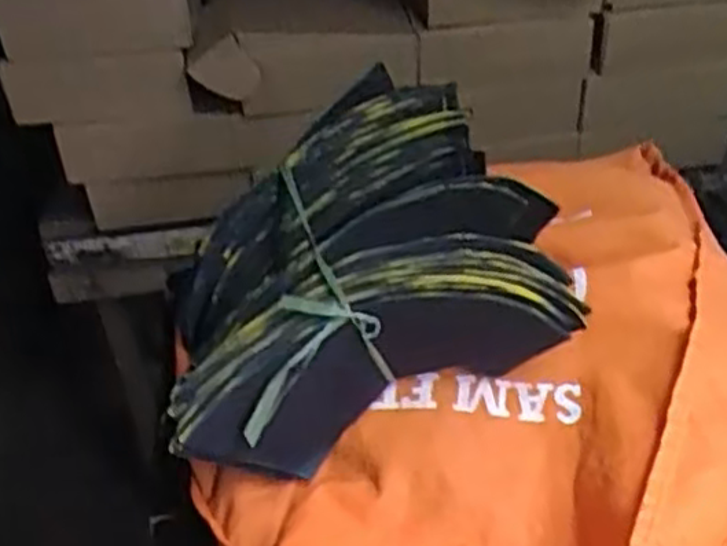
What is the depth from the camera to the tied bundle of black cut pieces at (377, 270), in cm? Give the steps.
Edges: (174, 455), (502, 177)
Real size across the line of sight: about 22.7 cm
Size in pixels = sqrt((502 - 174)^2 + (455 - 177)^2) = 430 px
Focal length: about 890 px
Distance = focal length * real size / size in pixels = 890 * 22.7 / 430 = 47.0 cm
